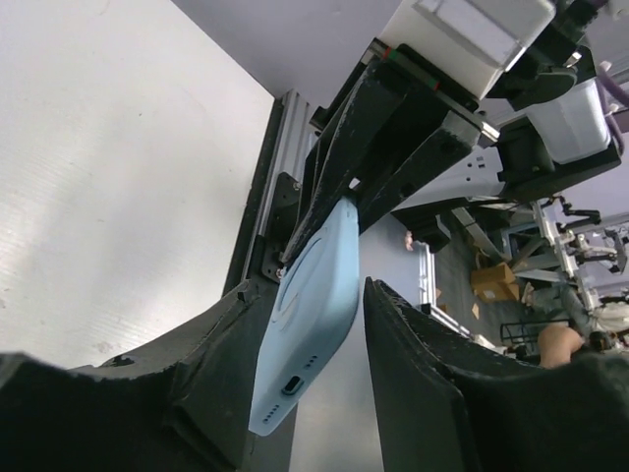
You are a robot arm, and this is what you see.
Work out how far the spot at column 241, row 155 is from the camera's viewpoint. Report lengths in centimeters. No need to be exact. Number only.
61

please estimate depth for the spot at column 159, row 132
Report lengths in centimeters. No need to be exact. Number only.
51

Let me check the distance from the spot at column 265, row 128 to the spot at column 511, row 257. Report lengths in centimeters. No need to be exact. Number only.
340

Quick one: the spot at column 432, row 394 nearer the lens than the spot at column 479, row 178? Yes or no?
Yes.

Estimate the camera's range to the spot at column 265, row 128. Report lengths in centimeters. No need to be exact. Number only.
68

